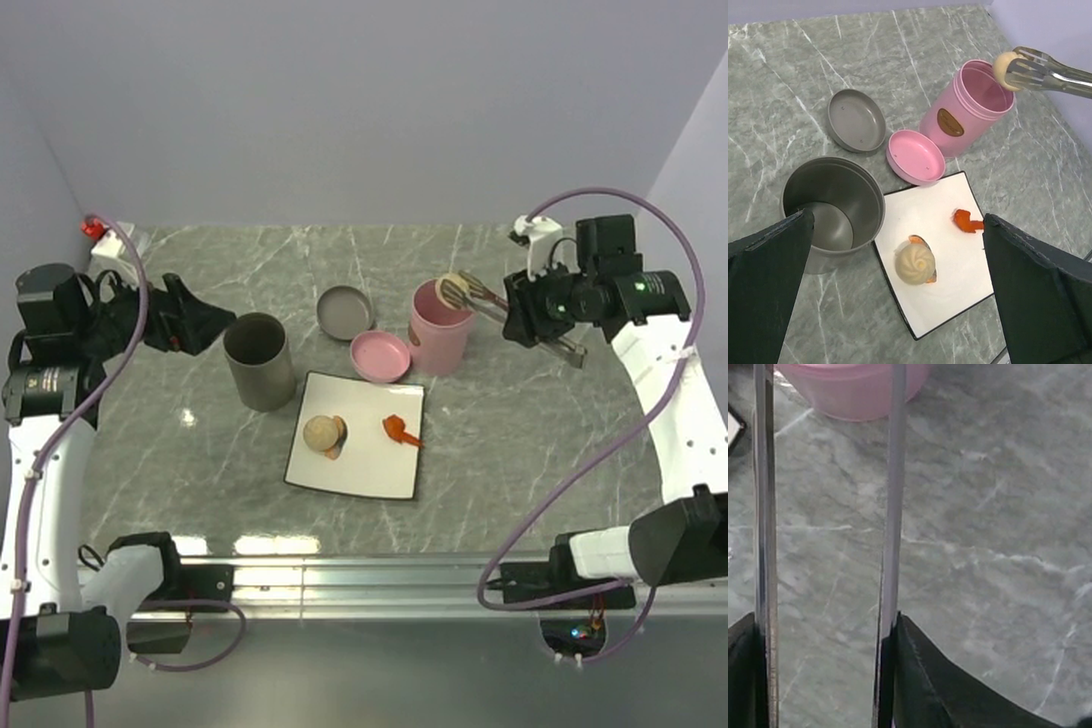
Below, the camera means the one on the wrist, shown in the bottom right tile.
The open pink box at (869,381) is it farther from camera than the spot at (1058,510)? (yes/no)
no
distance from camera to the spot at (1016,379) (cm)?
Roughly 37.1 cm from the viewpoint.
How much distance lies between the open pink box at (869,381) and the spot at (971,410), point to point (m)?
It comes to 0.138 m.
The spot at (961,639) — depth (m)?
Looks like 0.389 m.
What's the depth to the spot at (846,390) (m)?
Around 0.261 m.
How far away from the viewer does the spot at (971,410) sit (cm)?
Roughly 37.2 cm from the viewpoint.
